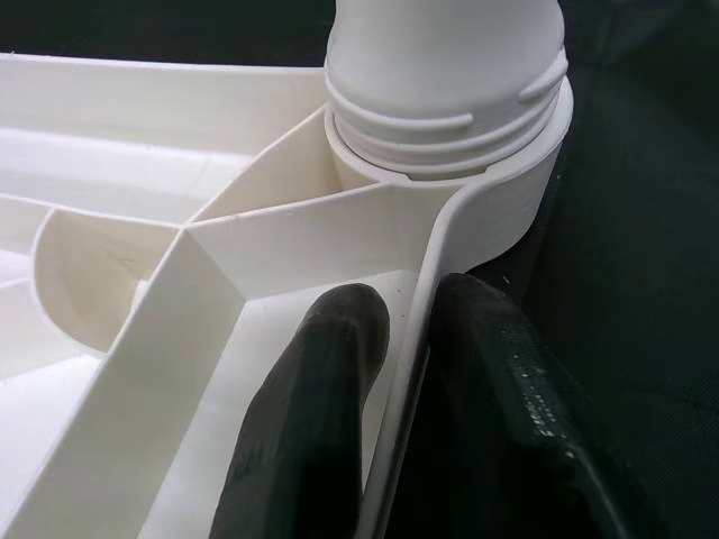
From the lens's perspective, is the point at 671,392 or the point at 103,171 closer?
the point at 671,392

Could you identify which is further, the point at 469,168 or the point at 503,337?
the point at 469,168

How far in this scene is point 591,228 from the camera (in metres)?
0.13

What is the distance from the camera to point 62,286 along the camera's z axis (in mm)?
133

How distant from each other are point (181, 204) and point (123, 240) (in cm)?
4.7

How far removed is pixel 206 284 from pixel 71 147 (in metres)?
0.14

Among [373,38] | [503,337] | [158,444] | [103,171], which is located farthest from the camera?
[103,171]

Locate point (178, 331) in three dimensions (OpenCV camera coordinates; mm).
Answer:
(-53, 18, 128)

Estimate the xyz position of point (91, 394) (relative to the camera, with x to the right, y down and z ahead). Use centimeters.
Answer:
(-6.3, 2.9, 10.5)

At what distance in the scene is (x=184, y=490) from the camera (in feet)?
0.41

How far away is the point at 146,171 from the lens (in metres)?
0.20

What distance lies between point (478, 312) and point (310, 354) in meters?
0.03

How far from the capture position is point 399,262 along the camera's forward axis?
13.0 centimetres

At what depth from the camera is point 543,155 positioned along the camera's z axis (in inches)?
4.06

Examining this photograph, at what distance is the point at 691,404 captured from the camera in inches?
4.00

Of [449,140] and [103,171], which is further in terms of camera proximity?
[103,171]

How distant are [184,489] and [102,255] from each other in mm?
77

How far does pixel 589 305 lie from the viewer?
120 millimetres

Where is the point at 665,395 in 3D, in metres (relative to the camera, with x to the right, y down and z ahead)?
(0.067, 0.029, 0.104)

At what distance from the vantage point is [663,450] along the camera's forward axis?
0.10 meters

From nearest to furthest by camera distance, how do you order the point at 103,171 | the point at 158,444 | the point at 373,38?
the point at 373,38, the point at 158,444, the point at 103,171

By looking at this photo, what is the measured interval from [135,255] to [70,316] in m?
0.03

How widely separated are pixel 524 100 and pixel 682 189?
0.07m
